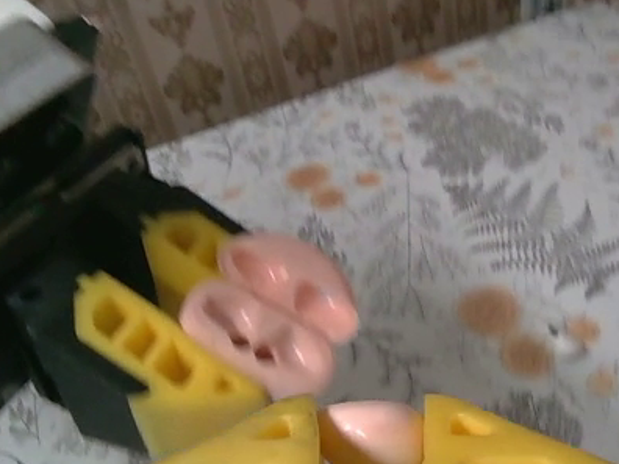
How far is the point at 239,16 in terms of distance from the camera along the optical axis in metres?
0.668

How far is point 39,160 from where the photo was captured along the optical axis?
0.168 metres

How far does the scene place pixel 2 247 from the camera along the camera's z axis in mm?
188

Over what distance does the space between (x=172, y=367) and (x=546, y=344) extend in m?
0.248

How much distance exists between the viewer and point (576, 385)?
327 millimetres

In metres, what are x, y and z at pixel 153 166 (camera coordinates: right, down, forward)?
(-0.150, -0.064, 0.605)

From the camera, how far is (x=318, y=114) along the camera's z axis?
620mm

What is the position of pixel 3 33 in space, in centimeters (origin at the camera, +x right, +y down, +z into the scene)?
(-7.6, -5.0, 15.5)

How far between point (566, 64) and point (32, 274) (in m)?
0.568

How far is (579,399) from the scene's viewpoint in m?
0.321

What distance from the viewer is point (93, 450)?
1.206 feet

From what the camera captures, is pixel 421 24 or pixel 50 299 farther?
pixel 421 24

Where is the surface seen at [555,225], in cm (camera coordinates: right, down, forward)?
(17.6, -0.4, 42.4)

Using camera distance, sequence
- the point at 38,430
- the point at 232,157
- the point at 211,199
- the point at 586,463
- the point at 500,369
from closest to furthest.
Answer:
the point at 586,463 → the point at 500,369 → the point at 38,430 → the point at 211,199 → the point at 232,157

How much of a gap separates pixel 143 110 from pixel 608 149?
1.586ft

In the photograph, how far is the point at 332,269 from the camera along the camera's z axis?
0.187 meters

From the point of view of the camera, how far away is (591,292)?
14.63 inches

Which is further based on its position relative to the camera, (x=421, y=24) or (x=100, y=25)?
(x=421, y=24)

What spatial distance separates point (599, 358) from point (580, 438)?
0.173 feet

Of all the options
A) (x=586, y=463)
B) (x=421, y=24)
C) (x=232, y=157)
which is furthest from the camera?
(x=421, y=24)

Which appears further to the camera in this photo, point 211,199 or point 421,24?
point 421,24

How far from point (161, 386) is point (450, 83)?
0.518 m

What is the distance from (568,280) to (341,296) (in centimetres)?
25.4
